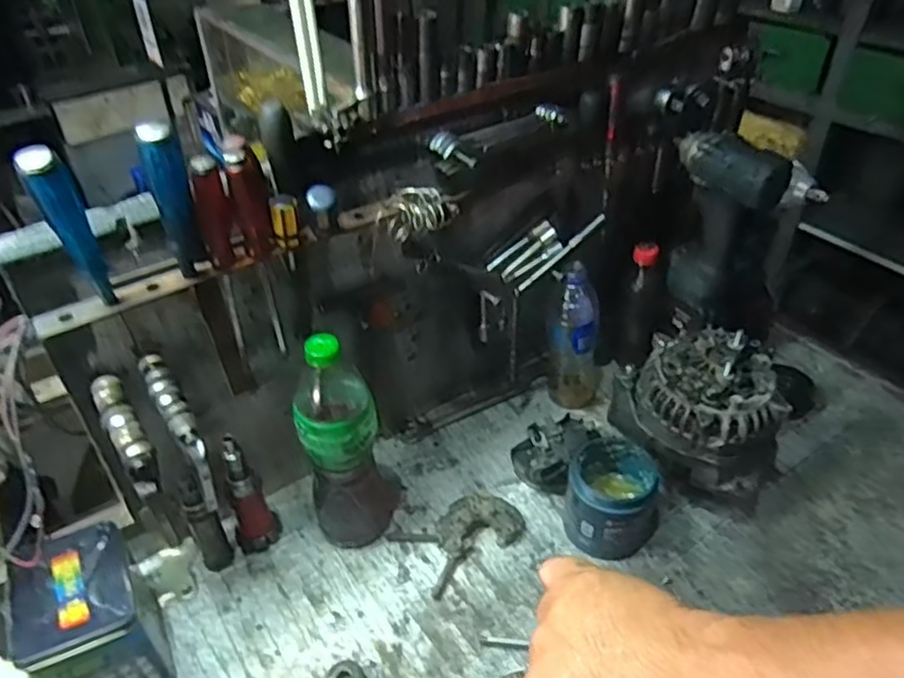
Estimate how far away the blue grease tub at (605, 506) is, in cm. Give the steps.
Opposite edges: (610, 436), (610, 560)
Physical size across the line of sight ≈ 13.7 cm
Size in pixels = 560 - 436 = 124 px
Focal length ≈ 680 px
Depth = focal length · physical size / size in pixels = 680 · 13.7 / 124 = 75.1 cm
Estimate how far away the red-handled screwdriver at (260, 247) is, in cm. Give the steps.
Opposite edges: (229, 136), (288, 351)
Physical size across the line of sight ≈ 19.9 cm
Size in pixels = √((288 - 229)² + (351 - 136)²) = 223 px
Depth = focal length · physical size / size in pixels = 680 · 19.9 / 223 = 60.7 cm
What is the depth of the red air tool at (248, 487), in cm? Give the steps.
Opposite edges: (228, 434), (249, 553)
Physical size across the line of sight ≈ 13.1 cm
Size in pixels = √((249 - 228)² + (553 - 434)²) = 121 px
Depth = focal length · physical size / size in pixels = 680 · 13.1 / 121 = 73.6 cm
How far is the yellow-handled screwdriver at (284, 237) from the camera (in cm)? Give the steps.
Opposite edges: (281, 194), (291, 272)
Physical size across the line of sight ≈ 6.9 cm
Size in pixels = √((291 - 281)² + (272 - 194)²) = 79 px
Depth = focal length · physical size / size in pixels = 680 · 6.9 / 79 = 59.4 cm
